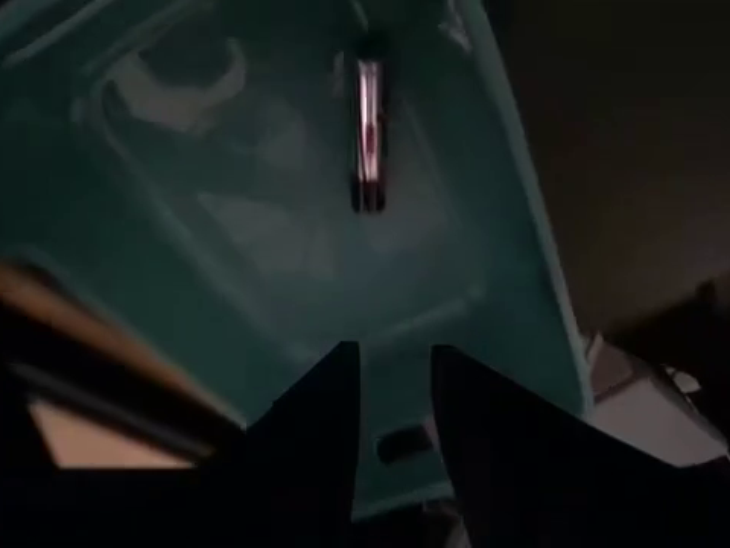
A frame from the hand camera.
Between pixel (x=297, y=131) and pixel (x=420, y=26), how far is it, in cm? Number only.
4
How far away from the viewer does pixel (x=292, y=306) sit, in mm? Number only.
173
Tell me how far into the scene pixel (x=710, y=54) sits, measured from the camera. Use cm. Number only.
14
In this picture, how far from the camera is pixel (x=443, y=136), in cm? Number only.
14
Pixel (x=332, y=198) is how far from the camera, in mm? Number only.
150
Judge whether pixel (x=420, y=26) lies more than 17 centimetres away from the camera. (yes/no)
No
